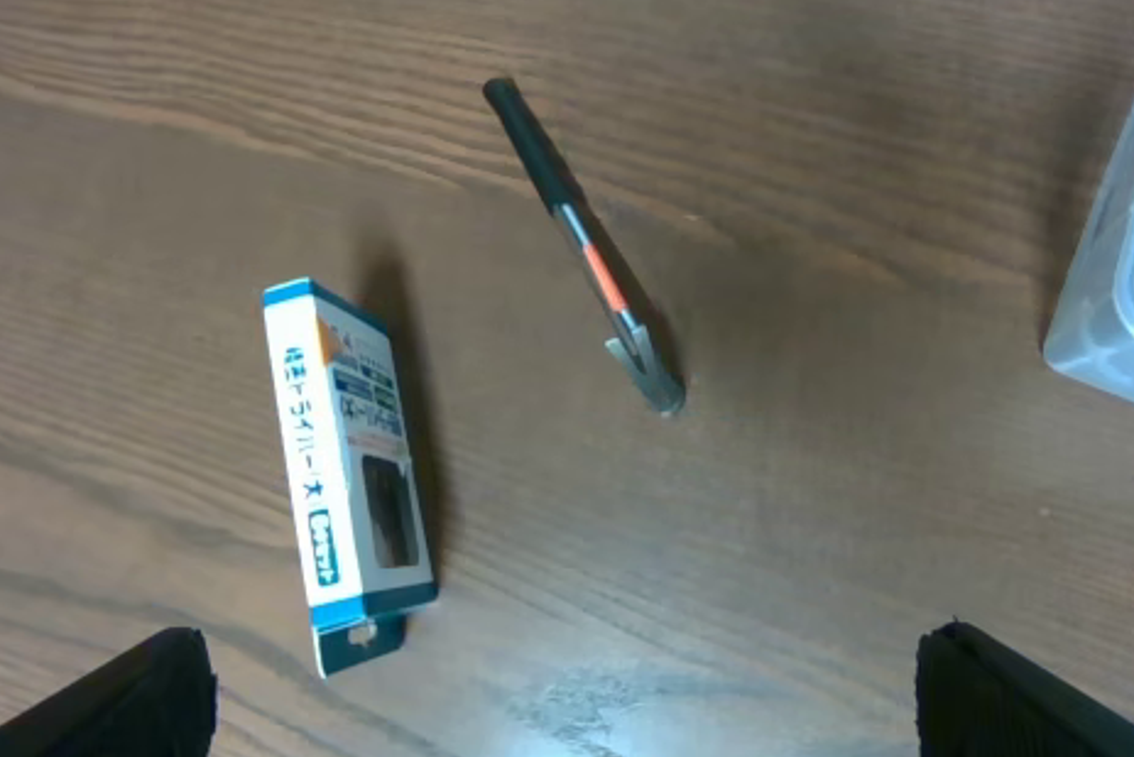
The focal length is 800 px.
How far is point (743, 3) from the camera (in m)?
0.388
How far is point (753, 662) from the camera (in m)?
0.332
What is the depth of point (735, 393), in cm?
35.3
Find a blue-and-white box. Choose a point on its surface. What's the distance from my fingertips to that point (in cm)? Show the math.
Where the fingertips would meet: pixel (580, 665), depth ≈ 9.5 cm
Blue-and-white box: pixel (368, 576), depth ≈ 29.2 cm
Forward = object depth - fingertip depth = 29.2 - 9.5 = 19.7 cm
Right of the fingertips ≈ -8.0 cm
Down from the fingertips ≈ 3.7 cm
Straight-line distance = √(forward² + right² + down²) = √(19.7² + (-8.0)² + 3.7²) = 21.6 cm
